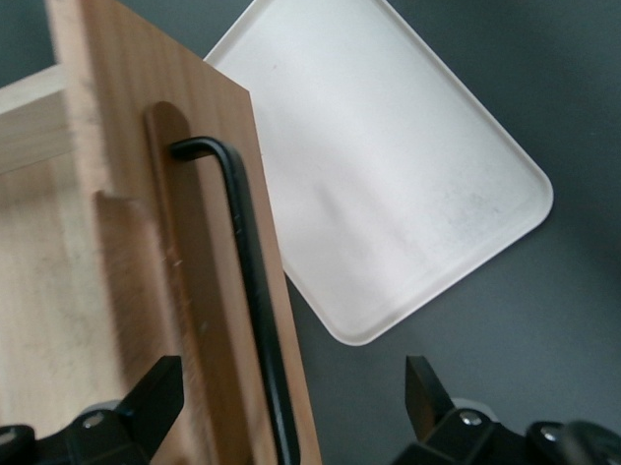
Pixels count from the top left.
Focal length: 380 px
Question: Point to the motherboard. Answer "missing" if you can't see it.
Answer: missing

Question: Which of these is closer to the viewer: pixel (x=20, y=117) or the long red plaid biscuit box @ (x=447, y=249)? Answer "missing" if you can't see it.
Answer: missing

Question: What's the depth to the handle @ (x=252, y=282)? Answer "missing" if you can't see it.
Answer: 6.2 in

